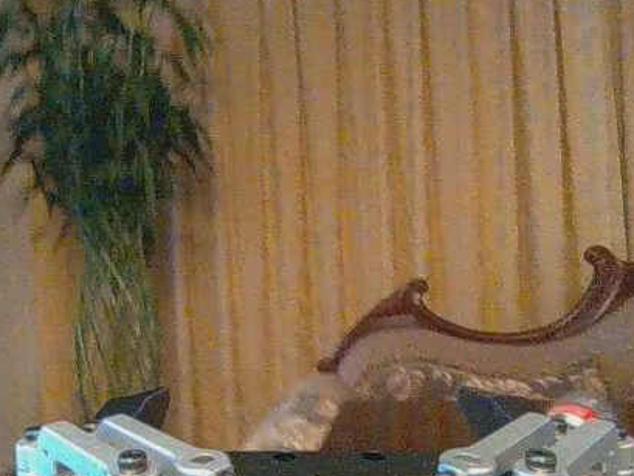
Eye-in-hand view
How big is the depth gap between the point at (58, 287) and the point at (571, 292)?
[a] 0.7 feet
[b] 0.4 feet
[c] 1.3 feet
[d] 2.5 feet
c
